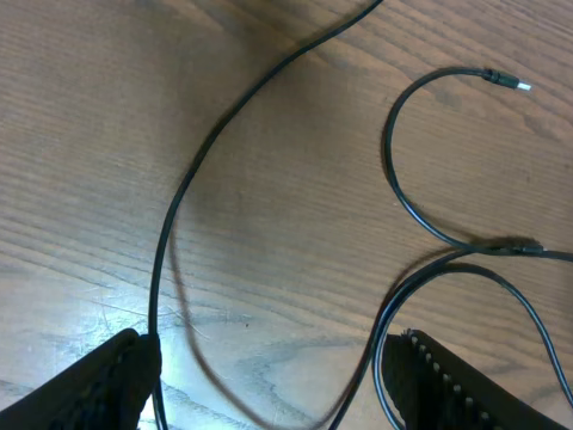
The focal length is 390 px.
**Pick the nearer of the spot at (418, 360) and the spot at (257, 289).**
spot at (418, 360)

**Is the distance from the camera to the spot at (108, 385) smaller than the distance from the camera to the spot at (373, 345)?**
Yep.

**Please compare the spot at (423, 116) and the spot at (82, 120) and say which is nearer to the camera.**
spot at (82, 120)

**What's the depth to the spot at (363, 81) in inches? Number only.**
11.0

